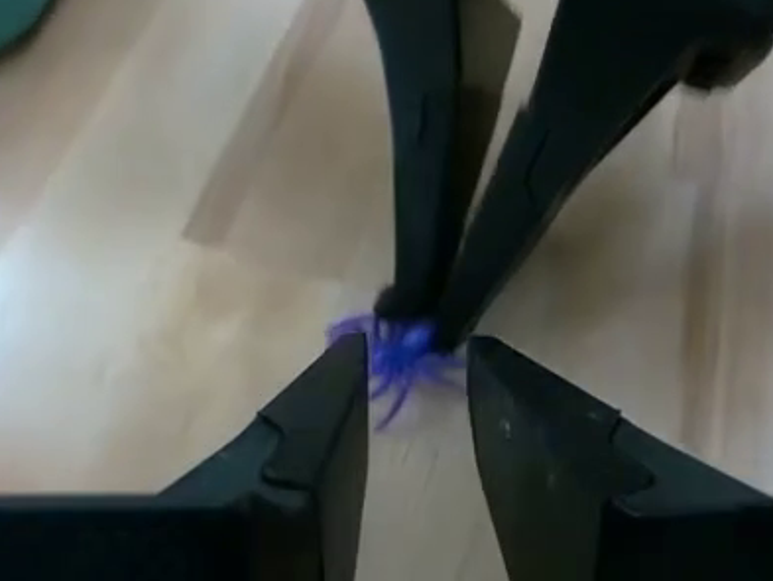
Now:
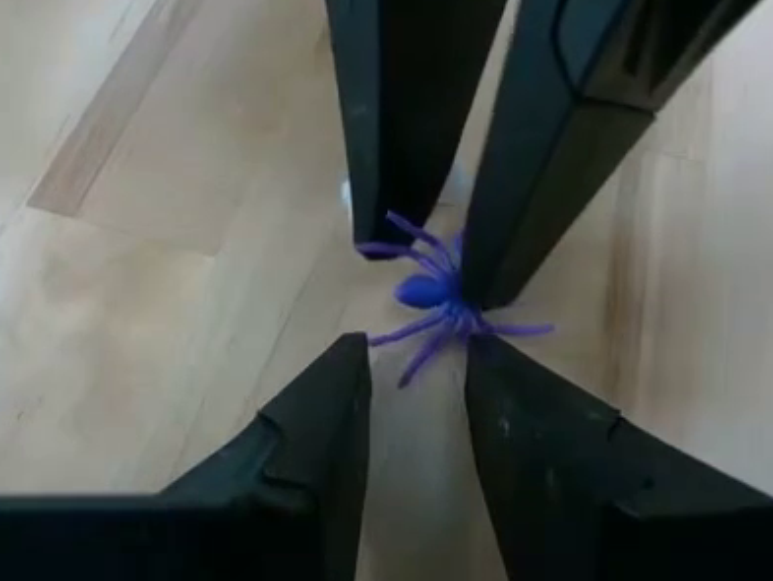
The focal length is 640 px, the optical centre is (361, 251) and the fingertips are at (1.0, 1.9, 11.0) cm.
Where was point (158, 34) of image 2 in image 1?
[273, 97]
